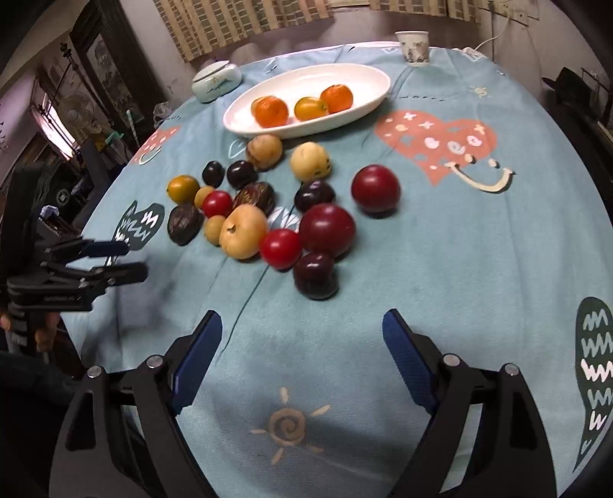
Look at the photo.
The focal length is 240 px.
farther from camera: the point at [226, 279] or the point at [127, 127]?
point at [127, 127]
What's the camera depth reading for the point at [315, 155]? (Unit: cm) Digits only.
20.2
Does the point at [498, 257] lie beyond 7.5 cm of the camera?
Yes.
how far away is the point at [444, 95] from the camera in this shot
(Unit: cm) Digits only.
24.9
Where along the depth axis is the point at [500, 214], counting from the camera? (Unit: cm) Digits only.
14.8
